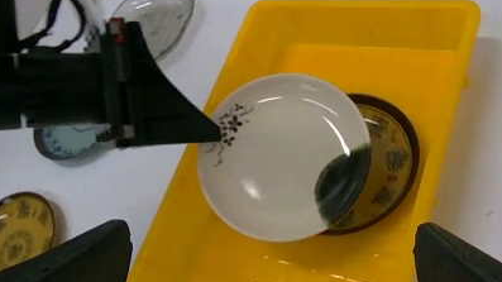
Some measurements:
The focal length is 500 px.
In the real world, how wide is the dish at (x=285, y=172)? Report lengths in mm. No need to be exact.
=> 151 mm
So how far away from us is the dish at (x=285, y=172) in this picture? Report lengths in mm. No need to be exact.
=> 443 mm
